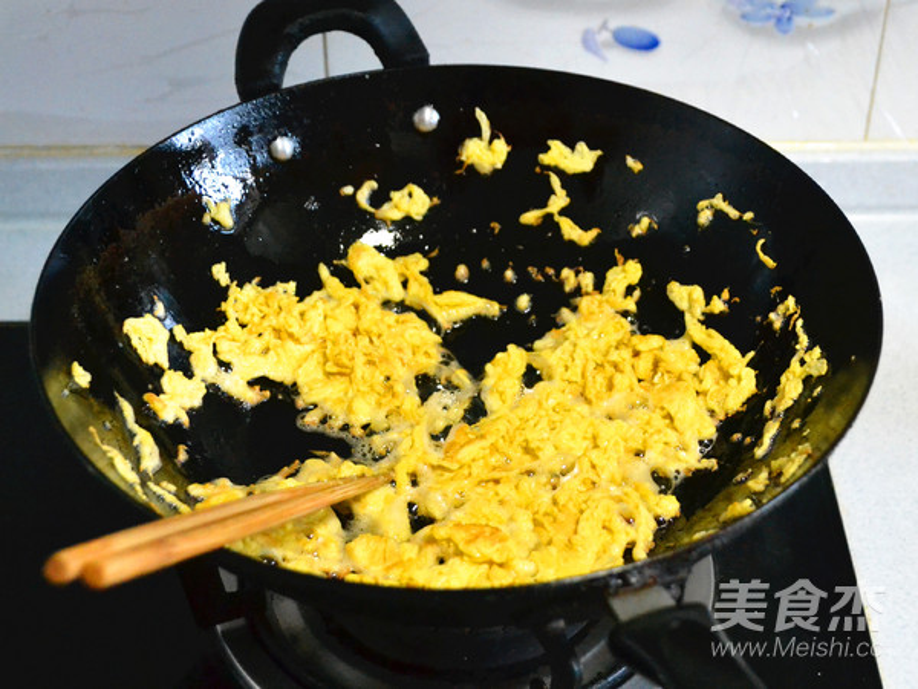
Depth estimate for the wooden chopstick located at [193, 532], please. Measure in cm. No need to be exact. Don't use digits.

Fifty-five centimetres

